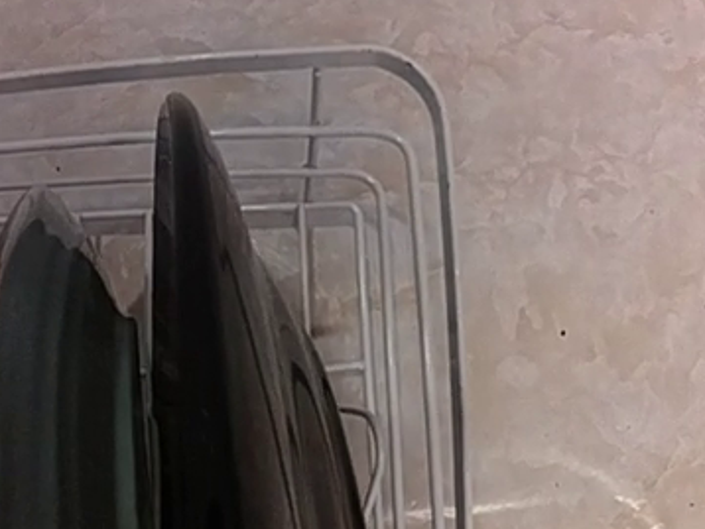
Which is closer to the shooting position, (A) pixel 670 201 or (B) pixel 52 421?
(B) pixel 52 421

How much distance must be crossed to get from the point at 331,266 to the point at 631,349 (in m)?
0.135

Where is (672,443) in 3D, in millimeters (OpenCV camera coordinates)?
(142, 80, 280)

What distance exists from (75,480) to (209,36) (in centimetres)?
24.5

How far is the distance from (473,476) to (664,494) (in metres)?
0.090

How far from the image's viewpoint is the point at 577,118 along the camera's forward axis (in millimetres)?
305

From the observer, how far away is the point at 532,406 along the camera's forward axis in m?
0.280

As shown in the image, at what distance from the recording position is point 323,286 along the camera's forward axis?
0.284 m

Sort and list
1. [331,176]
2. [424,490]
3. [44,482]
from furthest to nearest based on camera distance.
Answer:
[331,176] → [424,490] → [44,482]

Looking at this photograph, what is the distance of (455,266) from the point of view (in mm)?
287

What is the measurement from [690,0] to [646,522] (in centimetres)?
26.5

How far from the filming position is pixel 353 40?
30.5 cm

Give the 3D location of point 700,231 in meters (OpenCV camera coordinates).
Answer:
(0.163, -0.015, 0.299)

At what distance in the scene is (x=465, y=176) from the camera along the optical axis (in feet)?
0.972

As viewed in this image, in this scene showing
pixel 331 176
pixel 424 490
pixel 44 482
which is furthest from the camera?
pixel 331 176

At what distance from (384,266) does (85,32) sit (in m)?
0.177

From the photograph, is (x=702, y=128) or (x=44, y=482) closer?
(x=44, y=482)

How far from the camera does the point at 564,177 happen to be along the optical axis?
299 millimetres

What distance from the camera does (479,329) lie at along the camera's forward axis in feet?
0.933

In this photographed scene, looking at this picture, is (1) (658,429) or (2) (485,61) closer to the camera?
(1) (658,429)

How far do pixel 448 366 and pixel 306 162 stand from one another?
0.341 ft

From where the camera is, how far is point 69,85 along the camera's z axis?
29.3 centimetres

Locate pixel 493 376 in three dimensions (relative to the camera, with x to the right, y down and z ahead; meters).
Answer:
(0.058, 0.046, 0.281)
